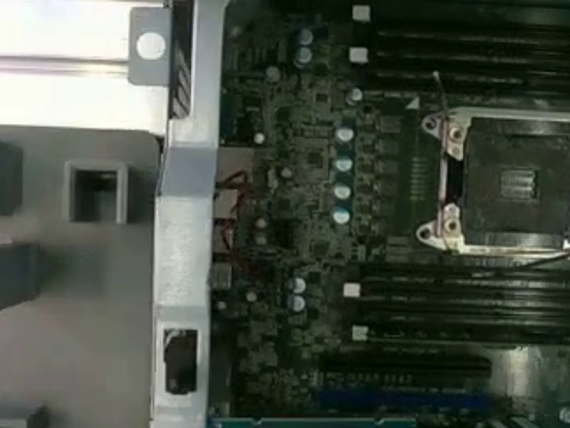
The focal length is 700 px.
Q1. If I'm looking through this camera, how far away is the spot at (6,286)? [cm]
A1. 32.5 cm

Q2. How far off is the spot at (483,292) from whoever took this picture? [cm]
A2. 36.1 cm

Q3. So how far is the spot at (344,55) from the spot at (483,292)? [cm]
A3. 14.1 cm

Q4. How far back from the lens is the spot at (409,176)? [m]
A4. 0.360 m

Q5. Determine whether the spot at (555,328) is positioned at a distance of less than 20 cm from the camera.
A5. no

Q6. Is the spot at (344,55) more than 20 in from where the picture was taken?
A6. no

